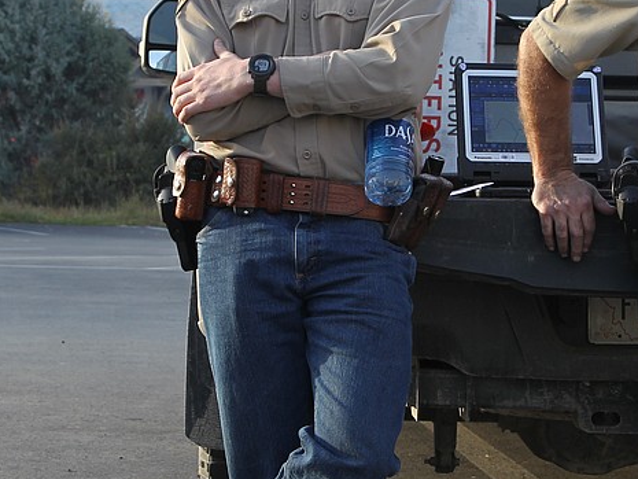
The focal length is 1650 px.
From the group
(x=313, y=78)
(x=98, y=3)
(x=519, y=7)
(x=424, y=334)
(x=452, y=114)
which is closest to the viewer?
(x=313, y=78)

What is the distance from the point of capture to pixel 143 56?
474cm

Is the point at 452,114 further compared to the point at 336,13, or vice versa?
the point at 452,114

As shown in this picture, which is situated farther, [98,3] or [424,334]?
[98,3]

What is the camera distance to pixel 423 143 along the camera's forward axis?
526 cm

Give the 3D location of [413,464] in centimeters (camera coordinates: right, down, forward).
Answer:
(39, 92, 682)

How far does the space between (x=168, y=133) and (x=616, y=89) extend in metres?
25.4

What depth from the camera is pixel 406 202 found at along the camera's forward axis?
11.5ft

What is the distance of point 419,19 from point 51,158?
91.4ft

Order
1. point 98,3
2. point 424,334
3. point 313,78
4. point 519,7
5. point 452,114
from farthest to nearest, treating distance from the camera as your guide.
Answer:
point 98,3 → point 519,7 → point 452,114 → point 424,334 → point 313,78

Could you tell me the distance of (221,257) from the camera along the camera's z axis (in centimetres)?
354

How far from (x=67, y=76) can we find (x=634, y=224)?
29.7m

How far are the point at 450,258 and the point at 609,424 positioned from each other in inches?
27.5

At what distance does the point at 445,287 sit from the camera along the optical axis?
4.21 metres

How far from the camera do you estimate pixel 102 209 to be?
29.6m

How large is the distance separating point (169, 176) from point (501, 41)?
300 centimetres

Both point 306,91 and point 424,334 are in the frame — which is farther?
point 424,334

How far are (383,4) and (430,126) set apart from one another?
174 cm

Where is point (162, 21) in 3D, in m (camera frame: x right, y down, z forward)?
(-0.48, -0.67, 5.03)

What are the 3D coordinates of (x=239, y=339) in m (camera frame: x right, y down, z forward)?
(-0.17, 0.21, 3.52)

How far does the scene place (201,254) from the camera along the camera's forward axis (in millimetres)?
3602

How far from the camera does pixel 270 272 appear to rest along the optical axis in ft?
11.4

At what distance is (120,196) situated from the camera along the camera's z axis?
98.1 feet
